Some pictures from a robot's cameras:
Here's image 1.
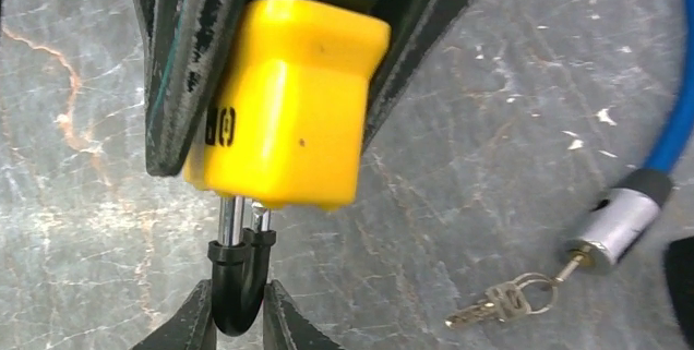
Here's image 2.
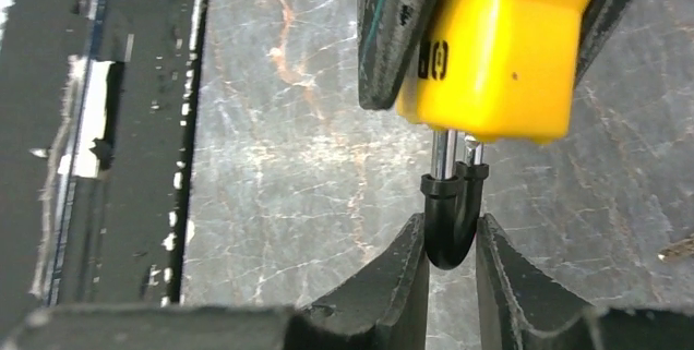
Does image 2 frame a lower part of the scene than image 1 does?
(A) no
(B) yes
B
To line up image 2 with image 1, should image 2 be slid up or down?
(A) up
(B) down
B
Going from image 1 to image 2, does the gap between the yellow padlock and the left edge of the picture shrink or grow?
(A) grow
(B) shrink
A
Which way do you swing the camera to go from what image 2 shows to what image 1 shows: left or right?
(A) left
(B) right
B
